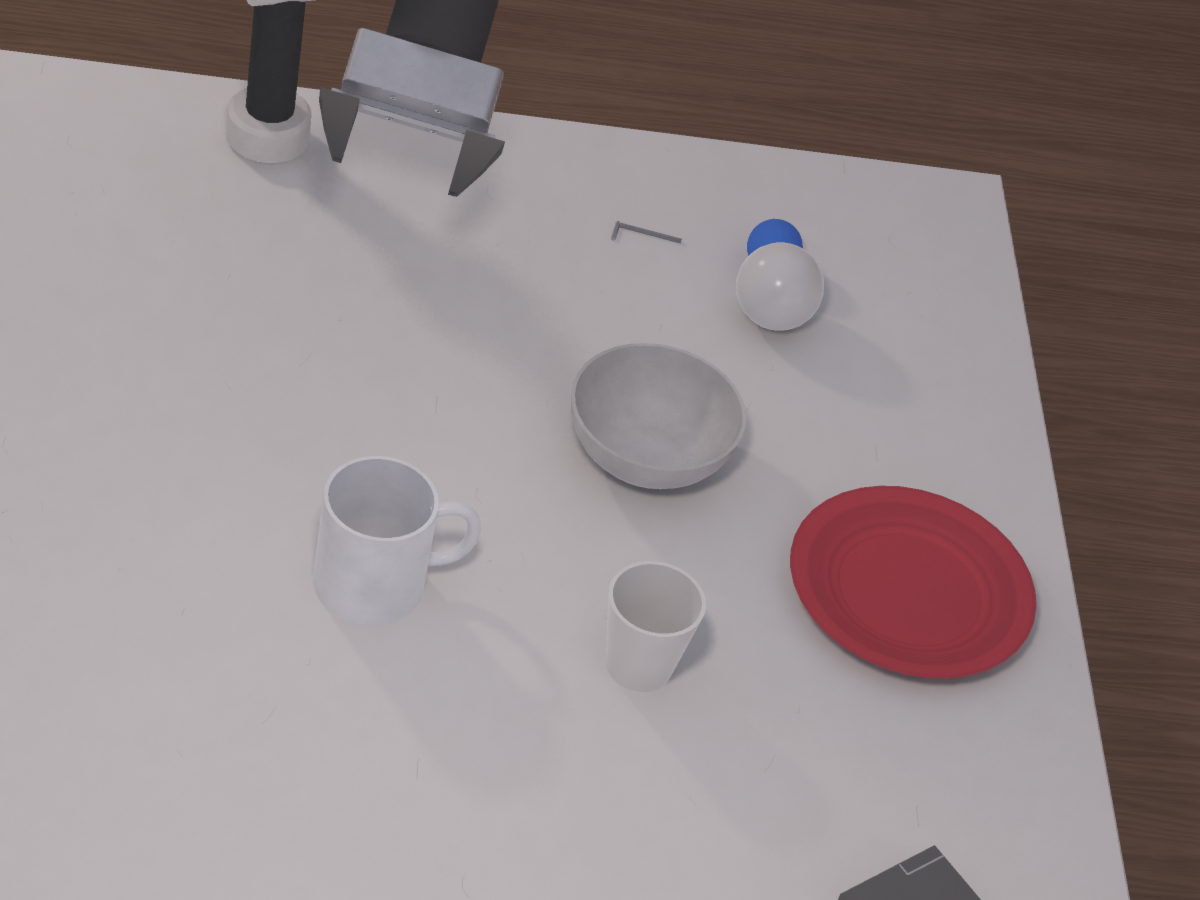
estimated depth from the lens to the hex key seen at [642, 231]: 2.19m.
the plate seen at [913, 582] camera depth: 1.96m.
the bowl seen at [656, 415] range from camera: 2.04m.
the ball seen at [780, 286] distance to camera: 2.09m.
